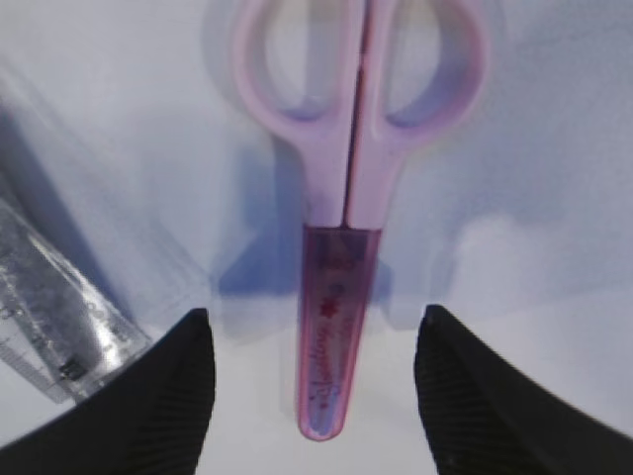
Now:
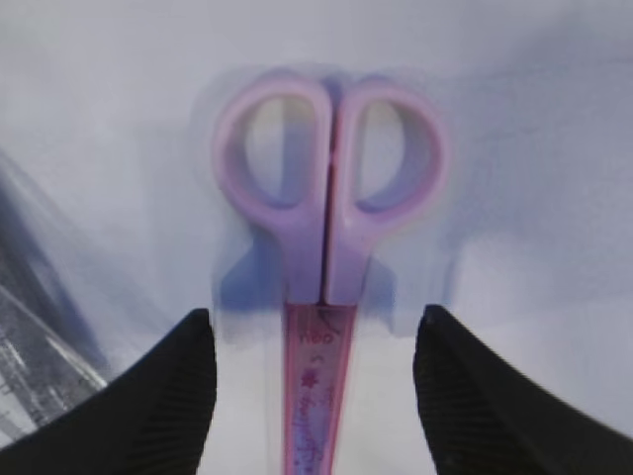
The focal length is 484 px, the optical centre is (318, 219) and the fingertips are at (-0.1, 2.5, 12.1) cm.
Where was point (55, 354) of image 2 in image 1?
[58, 277]
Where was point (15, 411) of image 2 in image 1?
[15, 337]
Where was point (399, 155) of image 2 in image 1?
[432, 65]
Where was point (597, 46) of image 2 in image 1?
out of view
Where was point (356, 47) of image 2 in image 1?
out of view
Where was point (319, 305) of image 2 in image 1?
[341, 229]
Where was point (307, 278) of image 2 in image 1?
[329, 197]
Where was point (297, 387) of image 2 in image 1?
[315, 315]
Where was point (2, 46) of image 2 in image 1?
out of view
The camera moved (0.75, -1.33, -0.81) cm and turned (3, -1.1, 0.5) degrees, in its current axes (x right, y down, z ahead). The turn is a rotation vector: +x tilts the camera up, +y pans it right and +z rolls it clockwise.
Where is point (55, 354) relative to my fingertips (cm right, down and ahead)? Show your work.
In image 1: (58, 277)
Lens distortion: small
Corrected for the turn = (58, 277) rotated by (-3, 1.1, -0.5) degrees = (69, 304)
Disparity in y = 304 - 354 = -50 px
Pixels from centre = 304 - 219 = 85 px
Depth = (focal length * move down - pixels from centre * move ahead) / disparity = (484 * (-1.33) - 85 * (-0.81)) / (-50) = (-643.72 - (-68.85)) / (-50) = -574.87 / (-50) = 11.5 cm
Right of the camera = (x - centre x) * depth / focal length = (55 - 318) * 11.5 / 484 = -6.2 cm
Down from the camera = (y - centre y) * depth / focal length = (354 - 219) * 11.5 / 484 = 3.2 cm
From the fingertips = (right, down, depth) - fingertips = (-6.2, 3.2, 11.5) - (-0.1, 2.5, 12.1) = (-6.1, 0.7, -0.6) cm
Between the fingers? no
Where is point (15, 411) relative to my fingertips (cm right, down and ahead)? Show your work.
In image 1: (15, 337)
Lens distortion: small
Corrected for the turn = (15, 337) rotated by (-3, 1.1, -0.5) degrees = (25, 365)
Disparity in y = 365 - 411 = -46 px
Pixels from centre = 365 - 219 = 146 px
Depth = (focal length * move down - pixels from centre * move ahead) / disparity = (484 * (-1.33) - 146 * (-0.81)) / (-46) = (-643.72 - (-118.26)) / (-46) = -525.46 / (-46) = 11.4 cm
Right of the camera = (x - centre x) * depth / focal length = (15 - 318) * 11.4 / 484 = -7.1 cm
Down from the camera = (y - centre y) * depth / focal length = (411 - 219) * 11.4 / 484 = 4.5 cm
From the fingertips = (right, down, depth) - fingertips = (-7.1, 4.5, 11.4) - (-0.1, 2.5, 12.1) = (-7.0, 2.0, -0.7) cm
Between the fingers? no
